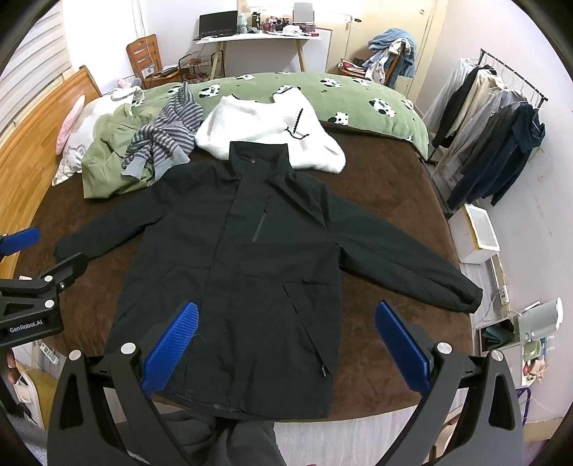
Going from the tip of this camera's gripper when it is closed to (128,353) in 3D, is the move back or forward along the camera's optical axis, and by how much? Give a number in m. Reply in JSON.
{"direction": "back", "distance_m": 0.068}

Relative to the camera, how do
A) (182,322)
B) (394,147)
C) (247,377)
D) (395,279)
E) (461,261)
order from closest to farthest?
(182,322), (247,377), (395,279), (394,147), (461,261)

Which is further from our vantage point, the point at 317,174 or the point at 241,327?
the point at 317,174

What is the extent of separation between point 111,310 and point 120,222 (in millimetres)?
287

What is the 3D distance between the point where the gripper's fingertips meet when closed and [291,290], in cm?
38.6

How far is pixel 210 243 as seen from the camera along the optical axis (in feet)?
1.823

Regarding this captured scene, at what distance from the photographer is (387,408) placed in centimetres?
36.1

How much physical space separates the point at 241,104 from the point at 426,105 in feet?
7.272

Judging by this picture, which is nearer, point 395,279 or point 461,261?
point 395,279

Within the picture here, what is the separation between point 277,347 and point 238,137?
67.6 cm

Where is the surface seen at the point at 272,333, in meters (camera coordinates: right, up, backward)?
(-0.029, -0.206, -0.447)

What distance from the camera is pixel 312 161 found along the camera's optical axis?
70.4cm

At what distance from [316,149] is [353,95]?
381 millimetres

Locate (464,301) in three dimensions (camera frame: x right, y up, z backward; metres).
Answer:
(0.524, -0.183, -0.467)

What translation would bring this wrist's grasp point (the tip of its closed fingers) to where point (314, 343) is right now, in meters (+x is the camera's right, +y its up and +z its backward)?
(0.060, -0.187, -0.303)

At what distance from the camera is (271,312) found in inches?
18.73

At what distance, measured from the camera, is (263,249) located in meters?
0.556

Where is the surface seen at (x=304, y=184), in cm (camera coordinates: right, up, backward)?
(5.6, 15.8, -63.2)

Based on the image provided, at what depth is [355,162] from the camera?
0.759 metres

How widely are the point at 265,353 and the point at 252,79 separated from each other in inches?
41.76

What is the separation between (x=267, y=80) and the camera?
0.809m

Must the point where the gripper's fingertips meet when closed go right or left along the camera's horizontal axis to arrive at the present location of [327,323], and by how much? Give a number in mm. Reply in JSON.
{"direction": "right", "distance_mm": 92}

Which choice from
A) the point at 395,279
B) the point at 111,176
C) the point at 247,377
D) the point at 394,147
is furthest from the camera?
the point at 394,147

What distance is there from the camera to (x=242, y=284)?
1.663 feet

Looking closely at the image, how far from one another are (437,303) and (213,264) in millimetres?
609

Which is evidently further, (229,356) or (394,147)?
(394,147)

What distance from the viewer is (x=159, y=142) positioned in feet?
2.043
